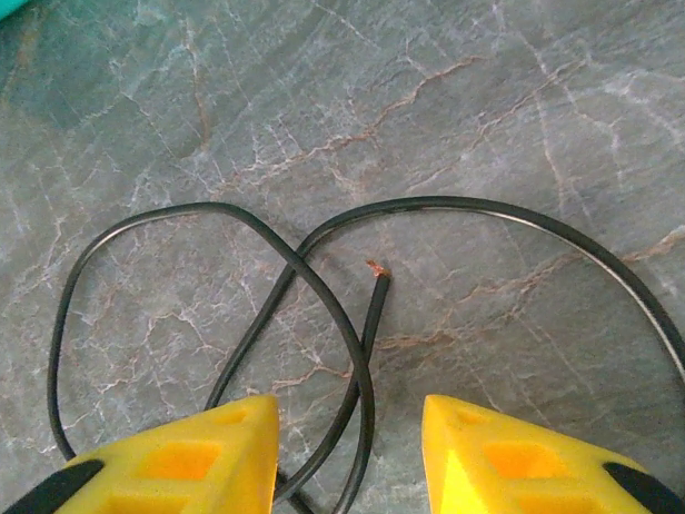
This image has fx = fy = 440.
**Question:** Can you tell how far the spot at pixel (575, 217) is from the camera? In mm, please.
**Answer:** 91 mm

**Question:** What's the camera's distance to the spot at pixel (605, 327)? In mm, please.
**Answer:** 89 mm

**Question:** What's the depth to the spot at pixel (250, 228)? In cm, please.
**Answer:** 12.7 cm

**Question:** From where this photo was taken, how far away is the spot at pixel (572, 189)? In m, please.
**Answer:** 0.091 m

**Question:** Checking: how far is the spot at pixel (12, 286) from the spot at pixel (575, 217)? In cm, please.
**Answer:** 20.8 cm

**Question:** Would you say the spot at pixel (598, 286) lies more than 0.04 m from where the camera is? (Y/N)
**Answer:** Y

